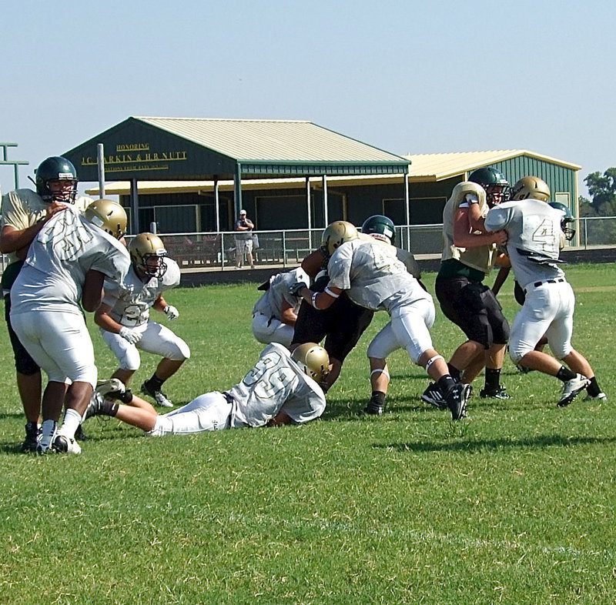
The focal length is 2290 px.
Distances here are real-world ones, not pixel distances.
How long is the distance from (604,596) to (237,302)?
39125 millimetres

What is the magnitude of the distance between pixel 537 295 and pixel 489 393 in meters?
2.17

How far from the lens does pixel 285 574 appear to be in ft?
30.7

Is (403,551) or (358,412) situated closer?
(403,551)

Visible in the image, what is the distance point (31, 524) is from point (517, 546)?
8.07 ft

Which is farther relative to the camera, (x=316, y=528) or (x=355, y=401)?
(x=355, y=401)

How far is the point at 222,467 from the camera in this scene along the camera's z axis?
1350 centimetres

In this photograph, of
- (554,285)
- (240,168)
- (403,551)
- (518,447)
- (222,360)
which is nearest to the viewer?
(403,551)

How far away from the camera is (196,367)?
25094mm

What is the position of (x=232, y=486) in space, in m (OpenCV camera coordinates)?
(-0.41, 1.00, 12.46)

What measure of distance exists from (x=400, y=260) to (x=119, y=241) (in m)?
3.76

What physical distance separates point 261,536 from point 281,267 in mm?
50238

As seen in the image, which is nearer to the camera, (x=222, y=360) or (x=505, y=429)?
(x=505, y=429)

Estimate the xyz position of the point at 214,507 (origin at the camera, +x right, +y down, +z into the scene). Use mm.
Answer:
(-473, 1039, 11578)

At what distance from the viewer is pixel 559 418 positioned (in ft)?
54.1

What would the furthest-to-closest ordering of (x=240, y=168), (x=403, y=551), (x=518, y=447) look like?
(x=240, y=168)
(x=518, y=447)
(x=403, y=551)

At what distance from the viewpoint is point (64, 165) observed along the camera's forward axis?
15.4m

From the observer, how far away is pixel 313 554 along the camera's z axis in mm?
9812

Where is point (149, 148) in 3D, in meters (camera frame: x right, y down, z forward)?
(-4.94, -4.82, 71.37)

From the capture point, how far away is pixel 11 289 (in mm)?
14953

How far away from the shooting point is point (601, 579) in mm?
8984

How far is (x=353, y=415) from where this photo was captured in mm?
17703

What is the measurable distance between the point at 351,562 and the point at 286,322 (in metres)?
10.8
